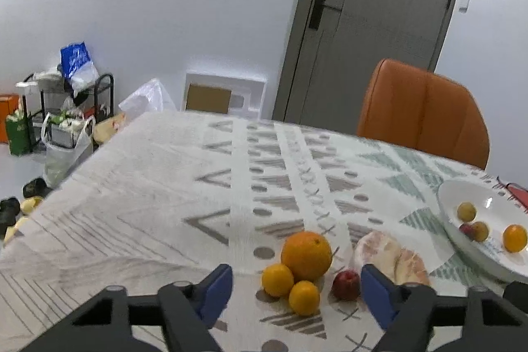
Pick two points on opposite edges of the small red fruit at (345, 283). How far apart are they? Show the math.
True size ≈ 2.5 cm
Endpoints: (345, 270), (345, 301)
Apparent size = 301 - 270 = 31 px
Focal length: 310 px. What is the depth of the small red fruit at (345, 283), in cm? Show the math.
Depth = focal length · true size / apparent size = 310 · 2.5 / 31 = 25.0 cm
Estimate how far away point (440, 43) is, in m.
1.519
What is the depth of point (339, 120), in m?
1.756
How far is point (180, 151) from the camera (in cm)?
37.3
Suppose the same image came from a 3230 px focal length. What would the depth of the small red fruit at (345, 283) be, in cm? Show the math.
Depth = focal length · true size / apparent size = 3230 · 2.5 / 31 = 260.5 cm
